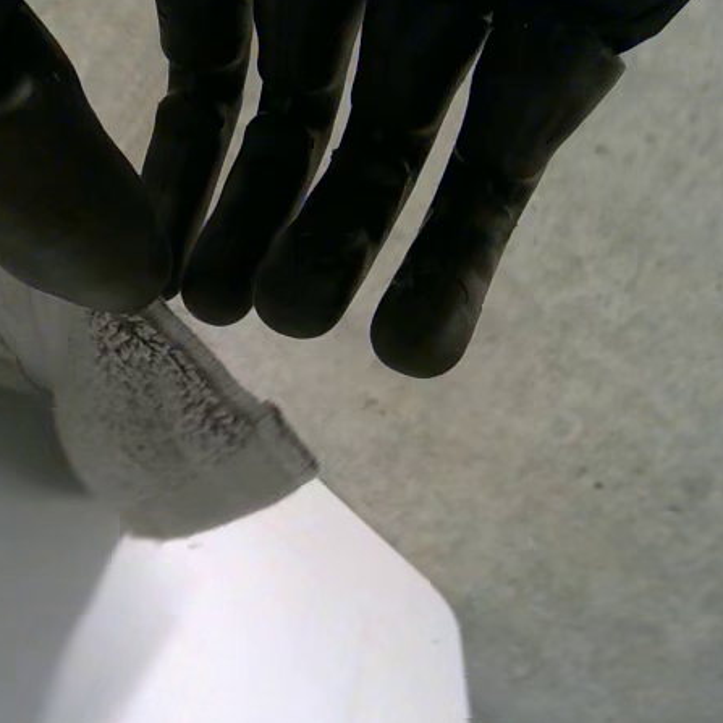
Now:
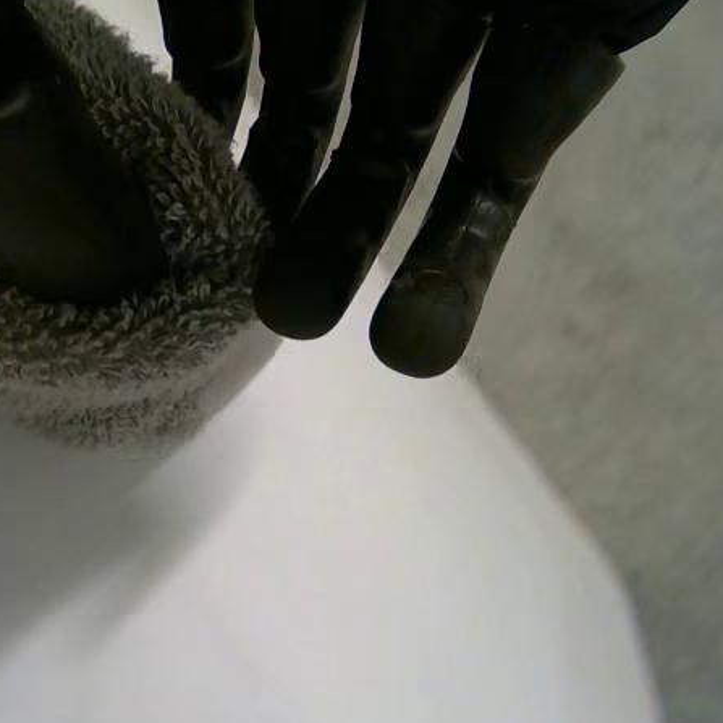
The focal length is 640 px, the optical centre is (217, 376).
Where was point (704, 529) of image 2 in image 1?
[507, 551]
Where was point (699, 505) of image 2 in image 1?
[499, 532]
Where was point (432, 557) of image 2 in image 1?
[202, 666]
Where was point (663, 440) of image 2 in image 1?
[459, 483]
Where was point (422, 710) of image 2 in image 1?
out of view
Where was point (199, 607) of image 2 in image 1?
out of view
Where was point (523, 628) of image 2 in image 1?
[305, 700]
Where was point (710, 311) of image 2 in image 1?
[466, 372]
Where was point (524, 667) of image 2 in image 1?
out of view
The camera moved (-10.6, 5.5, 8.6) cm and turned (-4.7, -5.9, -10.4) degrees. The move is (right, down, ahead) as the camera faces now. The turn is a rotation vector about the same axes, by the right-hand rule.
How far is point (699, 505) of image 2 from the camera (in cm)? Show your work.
In image 1: (499, 532)
Lens distortion: too large to triangulate
Depth by eye ~ 60.3 cm
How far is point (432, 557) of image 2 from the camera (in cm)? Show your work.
In image 1: (202, 666)
Lens distortion: small
Without the rotation = (202, 666) rotated by (4.7, 5.9, 10.4) degrees = (221, 604)
Shift in x = 221 - 432 = -211 px
Pixels from centre = 221 - 217 = 4 px
Depth = (focal length * move right - pixels from centre * move ahead) / shift = (640 * (-10.6) - 4 * 8.6) / (-211) = (-6784 - 34.4) / (-211) = -6818.4 / (-211) = 32.3 cm
